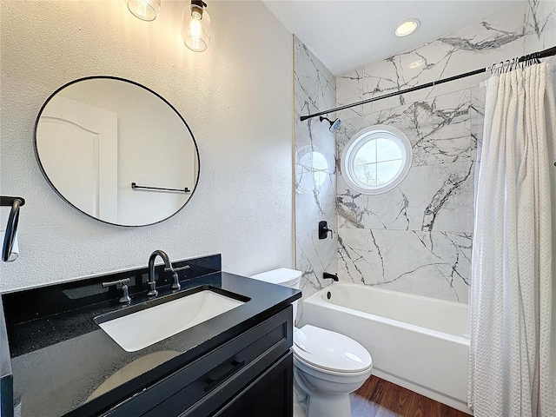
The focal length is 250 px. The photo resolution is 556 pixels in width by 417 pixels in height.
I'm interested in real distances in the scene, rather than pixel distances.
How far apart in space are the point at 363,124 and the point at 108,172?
2.25 m

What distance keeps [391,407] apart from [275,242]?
1.27 m

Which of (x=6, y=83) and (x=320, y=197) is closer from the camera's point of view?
(x=6, y=83)

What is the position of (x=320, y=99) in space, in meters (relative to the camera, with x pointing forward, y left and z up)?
(2.38, -0.41, 1.06)

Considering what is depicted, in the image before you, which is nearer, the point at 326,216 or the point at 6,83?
the point at 6,83

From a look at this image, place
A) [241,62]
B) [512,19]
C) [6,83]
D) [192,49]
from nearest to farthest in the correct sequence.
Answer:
[6,83]
[192,49]
[241,62]
[512,19]

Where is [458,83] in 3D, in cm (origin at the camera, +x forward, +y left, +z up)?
(203, -149, 103)

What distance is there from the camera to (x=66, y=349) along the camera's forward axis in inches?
24.4

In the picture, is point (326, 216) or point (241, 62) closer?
point (241, 62)

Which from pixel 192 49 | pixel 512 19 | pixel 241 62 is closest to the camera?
pixel 192 49

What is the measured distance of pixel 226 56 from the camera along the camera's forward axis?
1.46 m

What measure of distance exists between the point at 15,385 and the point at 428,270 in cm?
250

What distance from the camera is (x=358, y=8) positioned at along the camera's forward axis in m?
1.75

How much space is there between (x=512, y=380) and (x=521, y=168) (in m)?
1.05

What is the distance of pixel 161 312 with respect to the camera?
97cm

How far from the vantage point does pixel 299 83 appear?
2080 mm

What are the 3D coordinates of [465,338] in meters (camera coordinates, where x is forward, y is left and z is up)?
(1.55, -1.18, -0.82)

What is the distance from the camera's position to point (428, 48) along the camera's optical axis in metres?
2.17

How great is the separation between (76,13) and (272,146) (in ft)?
3.82

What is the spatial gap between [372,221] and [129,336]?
84.9 inches

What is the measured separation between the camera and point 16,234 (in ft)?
2.32

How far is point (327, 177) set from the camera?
2.47 meters

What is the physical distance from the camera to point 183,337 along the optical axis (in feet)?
2.21
